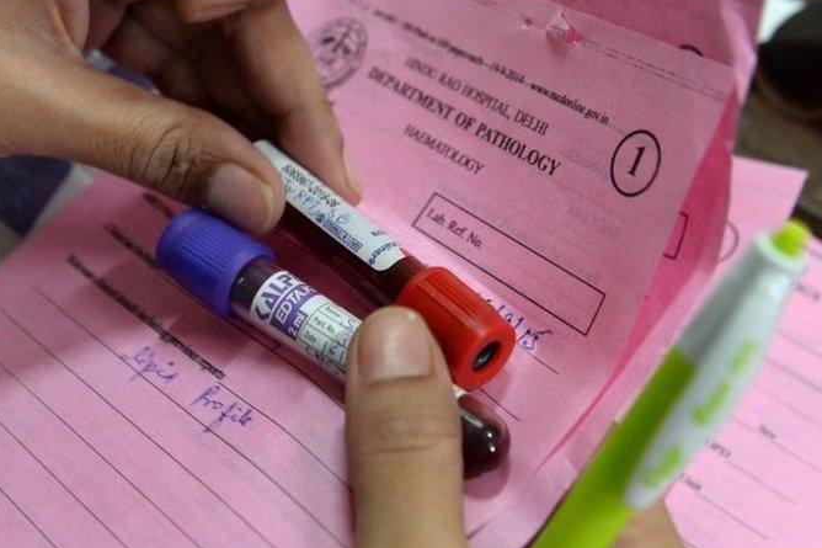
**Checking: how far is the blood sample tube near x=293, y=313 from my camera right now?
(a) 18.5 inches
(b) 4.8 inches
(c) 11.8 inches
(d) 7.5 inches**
(d) 7.5 inches

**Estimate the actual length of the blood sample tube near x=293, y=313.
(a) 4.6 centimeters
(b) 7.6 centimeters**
(b) 7.6 centimeters

